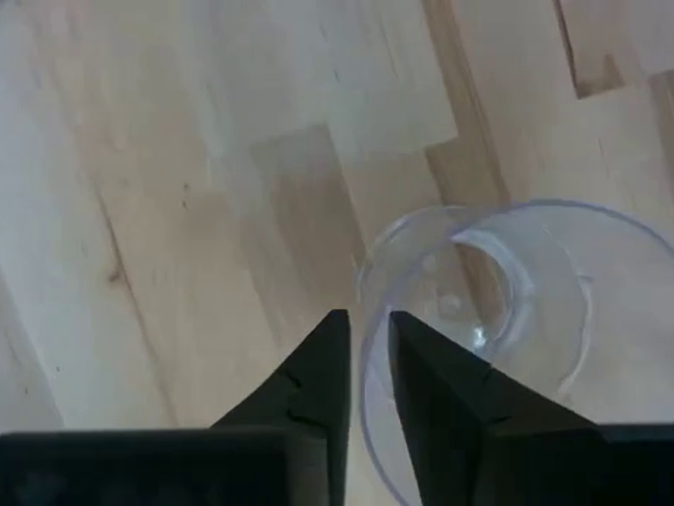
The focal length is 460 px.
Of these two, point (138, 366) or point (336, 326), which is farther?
point (138, 366)

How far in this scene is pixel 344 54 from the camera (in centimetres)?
16.0

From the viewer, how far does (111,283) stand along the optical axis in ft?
0.563

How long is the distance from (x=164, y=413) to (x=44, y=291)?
2.57 inches

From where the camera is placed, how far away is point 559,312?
17.0cm

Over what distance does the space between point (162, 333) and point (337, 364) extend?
11.8 centimetres

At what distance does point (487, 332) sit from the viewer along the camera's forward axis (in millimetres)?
172

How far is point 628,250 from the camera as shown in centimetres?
16.7

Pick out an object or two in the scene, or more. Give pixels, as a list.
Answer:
- tiny clear glass cup (549,323)

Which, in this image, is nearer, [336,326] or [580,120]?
[336,326]

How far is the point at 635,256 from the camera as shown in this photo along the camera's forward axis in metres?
0.167

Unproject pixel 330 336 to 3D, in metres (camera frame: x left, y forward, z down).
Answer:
(0.001, 0.089, 0.016)

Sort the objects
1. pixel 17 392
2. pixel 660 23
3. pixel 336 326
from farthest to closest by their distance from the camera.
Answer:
pixel 17 392, pixel 660 23, pixel 336 326

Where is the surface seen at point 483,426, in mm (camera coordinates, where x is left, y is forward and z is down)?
(-19, 60, 23)

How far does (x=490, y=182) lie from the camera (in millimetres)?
165

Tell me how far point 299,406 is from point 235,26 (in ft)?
0.469

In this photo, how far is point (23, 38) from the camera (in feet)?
0.528

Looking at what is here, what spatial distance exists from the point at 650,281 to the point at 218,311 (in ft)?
0.530
